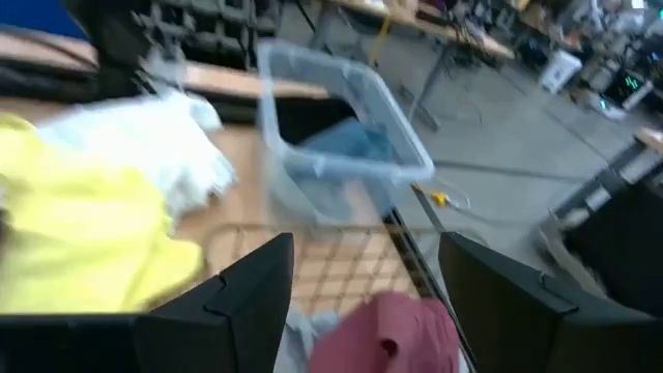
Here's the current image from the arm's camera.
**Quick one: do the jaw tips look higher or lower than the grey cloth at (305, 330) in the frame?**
Higher.

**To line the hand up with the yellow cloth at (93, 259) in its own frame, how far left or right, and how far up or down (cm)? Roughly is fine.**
Left: 19 centimeters / down: 8 centimeters.

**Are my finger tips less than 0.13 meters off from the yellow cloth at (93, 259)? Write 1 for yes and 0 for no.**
0

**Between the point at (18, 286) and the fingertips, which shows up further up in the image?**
The fingertips.

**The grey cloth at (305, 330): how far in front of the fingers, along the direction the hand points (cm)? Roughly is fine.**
13 centimeters.

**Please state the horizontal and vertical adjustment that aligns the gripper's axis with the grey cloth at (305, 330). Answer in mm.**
Left: 35 millimeters / down: 163 millimeters.

